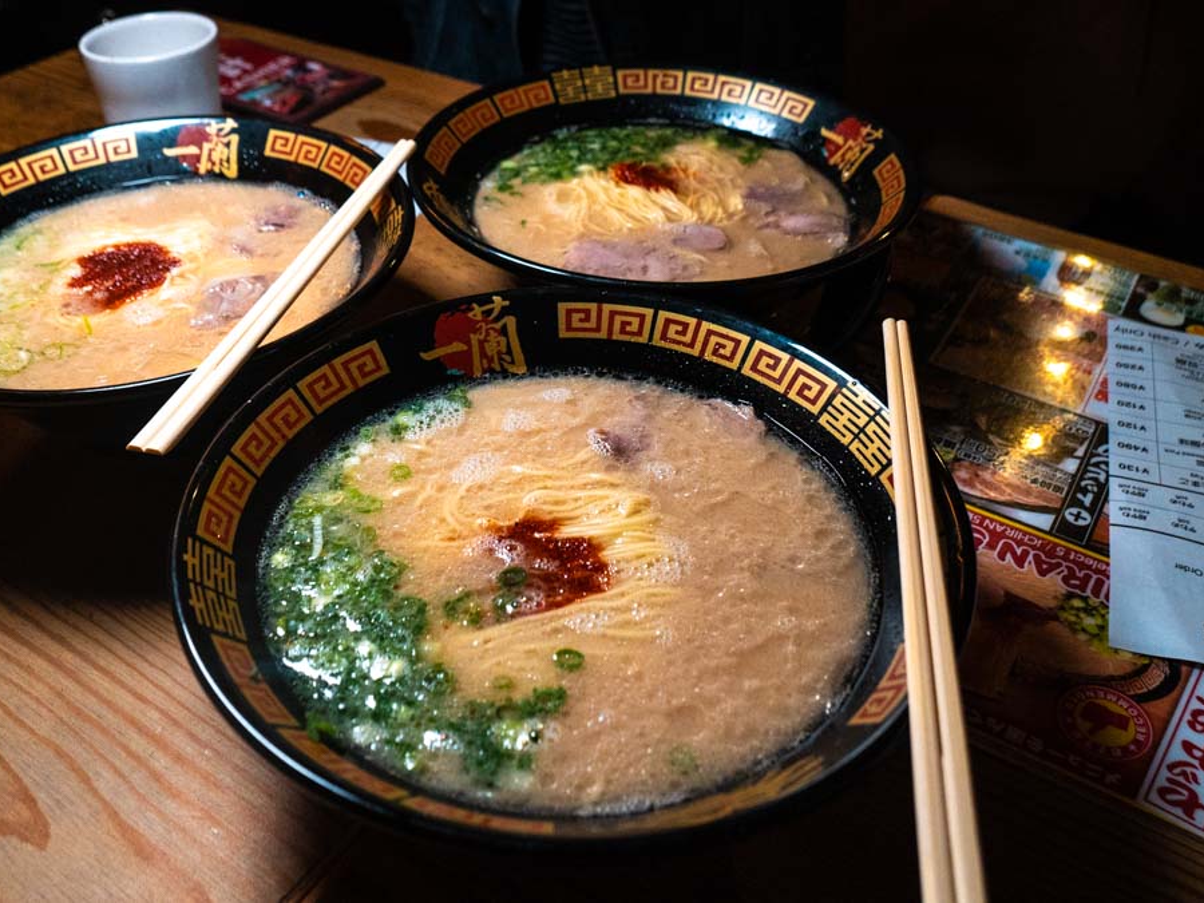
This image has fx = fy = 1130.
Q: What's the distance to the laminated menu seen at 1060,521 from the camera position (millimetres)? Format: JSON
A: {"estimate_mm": 367}
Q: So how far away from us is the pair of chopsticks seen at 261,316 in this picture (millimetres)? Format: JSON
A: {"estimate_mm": 344}
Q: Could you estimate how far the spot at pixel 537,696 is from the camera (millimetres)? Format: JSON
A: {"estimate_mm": 285}
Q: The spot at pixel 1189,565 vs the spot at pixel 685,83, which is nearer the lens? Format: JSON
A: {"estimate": "spot at pixel 1189,565"}
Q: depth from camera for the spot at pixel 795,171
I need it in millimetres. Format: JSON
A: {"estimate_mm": 511}
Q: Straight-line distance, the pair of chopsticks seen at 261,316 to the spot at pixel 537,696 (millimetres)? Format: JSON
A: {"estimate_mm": 145}
